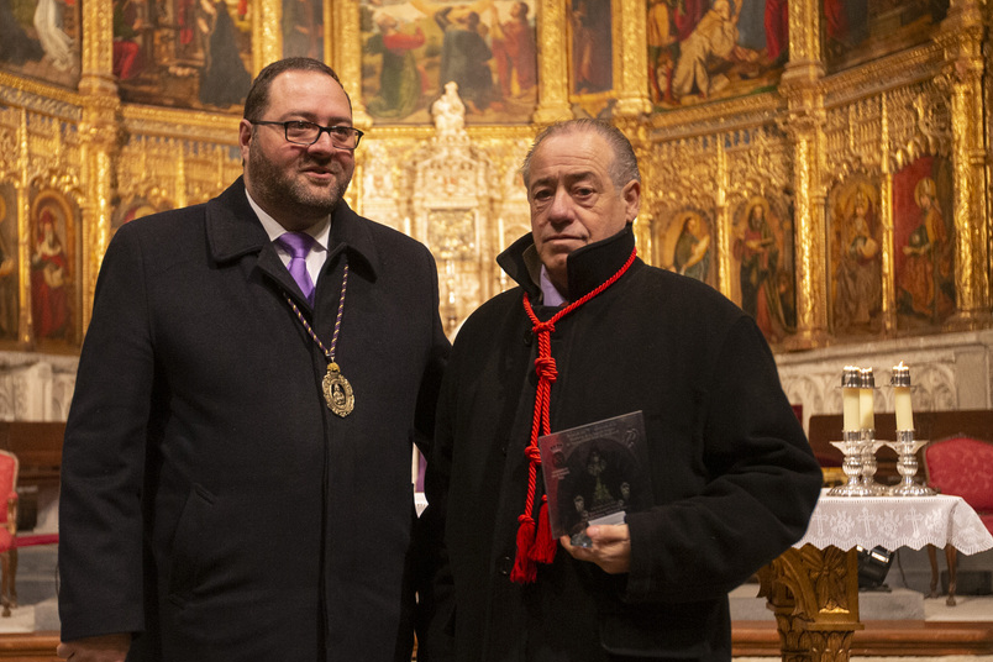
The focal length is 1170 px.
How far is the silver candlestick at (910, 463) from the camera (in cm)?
420.3
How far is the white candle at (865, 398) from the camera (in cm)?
427.7
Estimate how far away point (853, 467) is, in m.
4.199
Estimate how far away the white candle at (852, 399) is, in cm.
425.0
